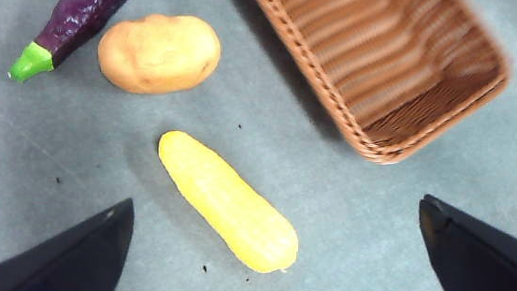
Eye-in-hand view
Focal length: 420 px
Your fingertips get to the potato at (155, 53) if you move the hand 92 mm to the left, 11 mm up and 202 mm forward.
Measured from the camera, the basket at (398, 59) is 460 mm away.
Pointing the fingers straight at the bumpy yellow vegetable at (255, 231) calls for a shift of 16 mm to the left and 106 mm down.
